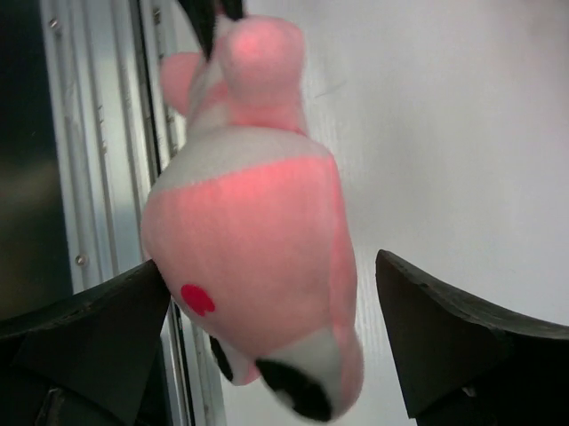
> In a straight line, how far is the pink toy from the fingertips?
4.6 cm.
